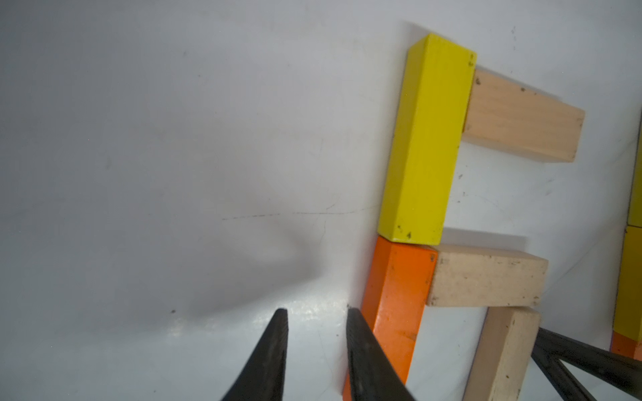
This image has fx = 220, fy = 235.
How far is the point at <215, 242> from where the picture was taken? Roughly is fine. -> ~0.10 m.
Camera distance of the point at <449, 181>? Roughly is fine. -> ~0.11 m.
How far back from the lens is the orange plank at <395, 295>? Roughly is fine. -> ~0.11 m.
What's the depth to the yellow plank at <427, 139>? Roughly is fine. -> ~0.10 m.
What's the camera's distance to the top beige plank at <521, 118>? Roughly is fine. -> ~0.12 m.
What's the depth to the point at <160, 372>? Roughly is fine. -> ~0.10 m.
